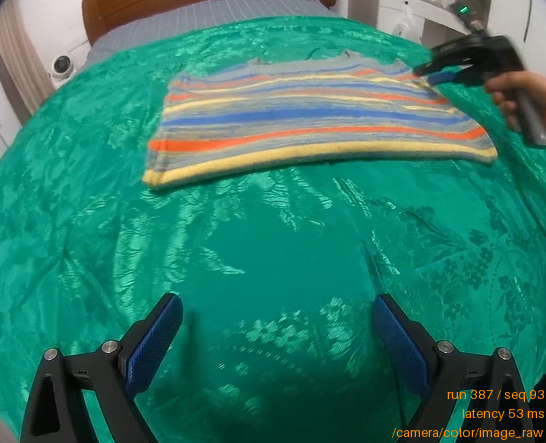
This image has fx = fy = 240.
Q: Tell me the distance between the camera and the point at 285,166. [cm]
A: 18.1
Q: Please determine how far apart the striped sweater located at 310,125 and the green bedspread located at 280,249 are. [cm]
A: 12.3
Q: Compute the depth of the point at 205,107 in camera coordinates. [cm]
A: 21.6
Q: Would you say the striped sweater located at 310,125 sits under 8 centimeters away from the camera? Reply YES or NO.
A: NO
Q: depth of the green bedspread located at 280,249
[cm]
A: 14.1
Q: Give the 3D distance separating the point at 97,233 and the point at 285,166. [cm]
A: 16.3
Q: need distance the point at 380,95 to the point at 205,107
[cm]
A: 20.4
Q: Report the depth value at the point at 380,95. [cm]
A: 24.3
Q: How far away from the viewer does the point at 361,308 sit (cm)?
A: 11.7
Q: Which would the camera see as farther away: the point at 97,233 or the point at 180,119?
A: point at 180,119
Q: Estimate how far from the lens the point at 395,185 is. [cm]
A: 16.4
